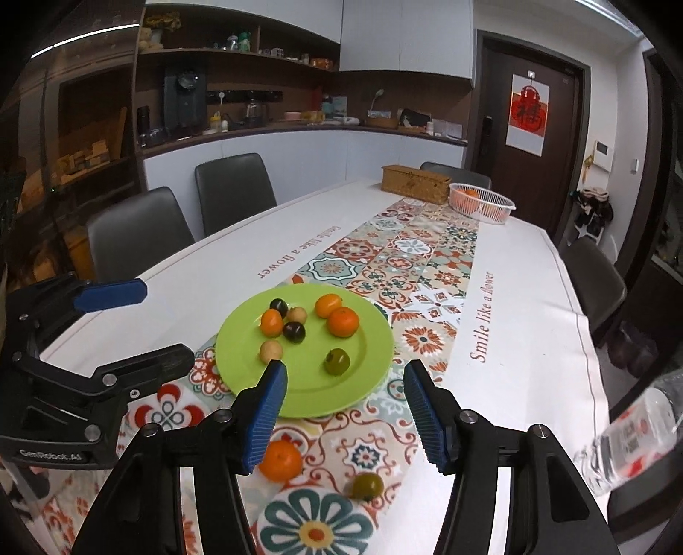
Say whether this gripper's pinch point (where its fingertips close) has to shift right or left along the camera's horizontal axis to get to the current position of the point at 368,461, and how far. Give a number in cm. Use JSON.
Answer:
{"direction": "right", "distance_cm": 2.0}

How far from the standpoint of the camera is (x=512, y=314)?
0.398m

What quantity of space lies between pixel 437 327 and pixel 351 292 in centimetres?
13.6

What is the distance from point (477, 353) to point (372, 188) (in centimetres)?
85.4

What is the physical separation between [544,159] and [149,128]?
8.718 ft

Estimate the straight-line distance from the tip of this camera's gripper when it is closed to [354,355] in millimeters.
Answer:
185

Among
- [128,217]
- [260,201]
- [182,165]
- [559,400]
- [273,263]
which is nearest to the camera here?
[559,400]

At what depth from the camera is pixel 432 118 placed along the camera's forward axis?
1640 millimetres

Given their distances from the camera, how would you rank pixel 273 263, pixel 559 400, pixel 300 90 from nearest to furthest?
pixel 559 400
pixel 273 263
pixel 300 90

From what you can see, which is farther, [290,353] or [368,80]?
[368,80]

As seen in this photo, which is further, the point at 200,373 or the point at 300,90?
the point at 300,90

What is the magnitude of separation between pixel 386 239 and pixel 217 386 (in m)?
0.472

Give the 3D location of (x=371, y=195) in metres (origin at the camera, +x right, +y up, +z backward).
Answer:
(0.094, 0.357, -0.907)

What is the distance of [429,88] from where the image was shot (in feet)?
4.958

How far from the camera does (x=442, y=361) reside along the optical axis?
31.4 cm

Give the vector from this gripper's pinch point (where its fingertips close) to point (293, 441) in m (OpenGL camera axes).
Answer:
(-0.052, -0.107, -0.094)

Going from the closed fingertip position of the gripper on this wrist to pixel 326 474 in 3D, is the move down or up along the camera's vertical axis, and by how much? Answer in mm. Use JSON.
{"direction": "down", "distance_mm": 128}

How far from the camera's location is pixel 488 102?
1490 millimetres

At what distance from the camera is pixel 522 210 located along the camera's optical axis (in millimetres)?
1814

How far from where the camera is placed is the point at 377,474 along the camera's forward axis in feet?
0.657

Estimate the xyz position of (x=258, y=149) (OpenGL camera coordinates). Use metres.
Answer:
(-0.442, 0.737, -1.143)

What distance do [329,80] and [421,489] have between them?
2620 mm

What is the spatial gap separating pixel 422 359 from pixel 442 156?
1.739 m

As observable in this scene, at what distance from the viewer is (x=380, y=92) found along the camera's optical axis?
1674 mm

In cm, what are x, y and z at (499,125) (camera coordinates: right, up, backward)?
(125.9, 138.1, -154.9)

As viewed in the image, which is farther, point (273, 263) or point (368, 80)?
point (368, 80)

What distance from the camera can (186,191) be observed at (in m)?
0.887
